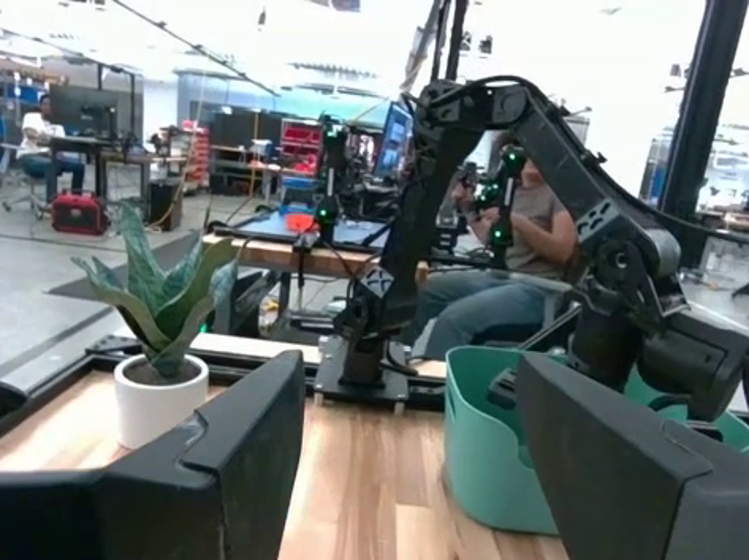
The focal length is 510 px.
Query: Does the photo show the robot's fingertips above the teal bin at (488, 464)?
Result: Yes.
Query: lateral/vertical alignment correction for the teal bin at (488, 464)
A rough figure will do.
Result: 9 centimeters to the right, 25 centimeters down.
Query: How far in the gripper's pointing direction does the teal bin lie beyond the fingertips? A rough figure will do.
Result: Approximately 29 centimeters.
